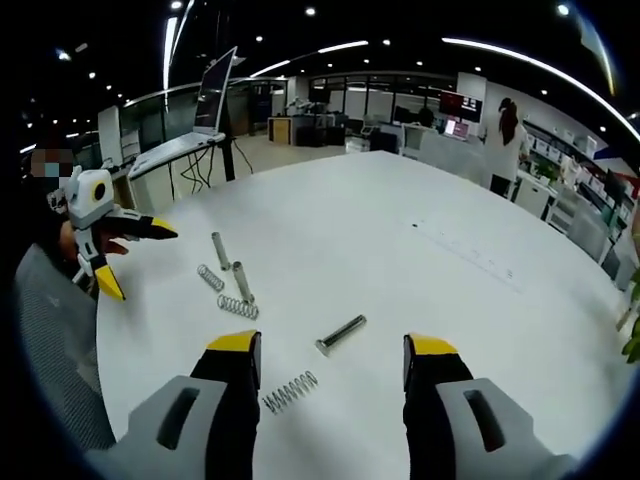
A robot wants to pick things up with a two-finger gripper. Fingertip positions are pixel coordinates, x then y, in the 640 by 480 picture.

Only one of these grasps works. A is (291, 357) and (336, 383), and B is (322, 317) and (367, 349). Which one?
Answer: B

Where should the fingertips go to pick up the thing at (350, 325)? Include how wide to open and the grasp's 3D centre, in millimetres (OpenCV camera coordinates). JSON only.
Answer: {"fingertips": [[333, 322], [351, 345]], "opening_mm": 34, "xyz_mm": [15, 94, 208]}

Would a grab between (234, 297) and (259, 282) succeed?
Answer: Yes

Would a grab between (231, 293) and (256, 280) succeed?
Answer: Yes

